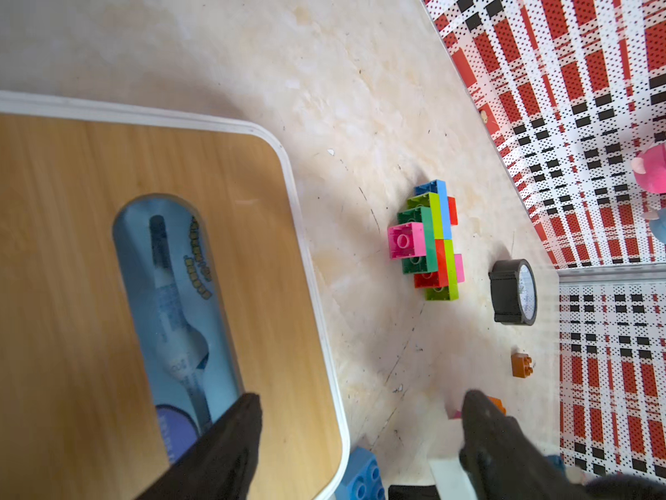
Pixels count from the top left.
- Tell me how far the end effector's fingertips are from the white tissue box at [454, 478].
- Approx. 9.0 centimeters
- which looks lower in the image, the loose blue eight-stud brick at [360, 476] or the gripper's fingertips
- The loose blue eight-stud brick at [360, 476]
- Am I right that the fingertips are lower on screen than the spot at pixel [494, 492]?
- No
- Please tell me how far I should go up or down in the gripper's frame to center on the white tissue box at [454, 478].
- Down: 7.5 centimeters
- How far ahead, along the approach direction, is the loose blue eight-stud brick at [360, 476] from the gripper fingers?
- Approx. 5.4 centimeters
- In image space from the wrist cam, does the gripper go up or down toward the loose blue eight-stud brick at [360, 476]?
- Down
